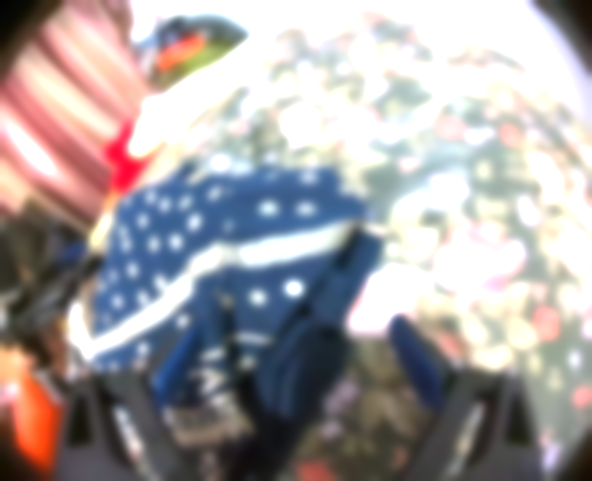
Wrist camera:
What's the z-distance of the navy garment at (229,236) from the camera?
12.8 cm
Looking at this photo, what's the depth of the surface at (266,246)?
12.7 cm
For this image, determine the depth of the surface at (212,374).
9.3 cm
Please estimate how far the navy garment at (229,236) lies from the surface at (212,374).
7.7 cm
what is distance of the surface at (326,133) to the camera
20.8 cm
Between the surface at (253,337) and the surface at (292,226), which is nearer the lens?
the surface at (253,337)
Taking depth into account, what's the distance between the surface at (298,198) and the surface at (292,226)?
2.1 cm
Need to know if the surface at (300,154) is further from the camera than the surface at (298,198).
yes
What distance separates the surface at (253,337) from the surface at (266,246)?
5.0 cm
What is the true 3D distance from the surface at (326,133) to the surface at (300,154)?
3.6 cm
